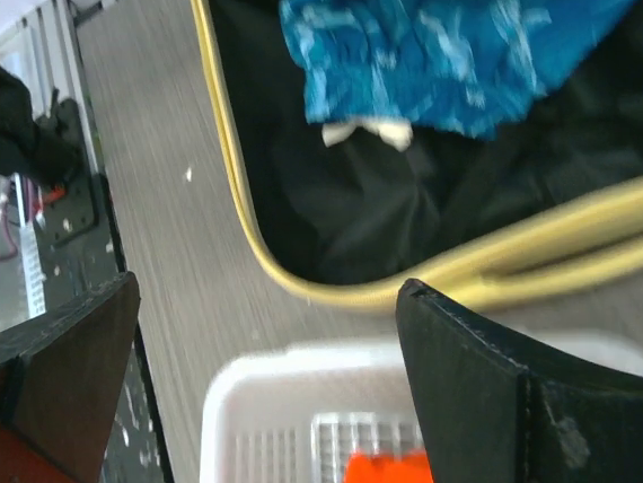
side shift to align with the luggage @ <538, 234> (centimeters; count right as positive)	15
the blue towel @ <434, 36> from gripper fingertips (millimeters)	304
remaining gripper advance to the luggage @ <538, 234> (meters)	0.08
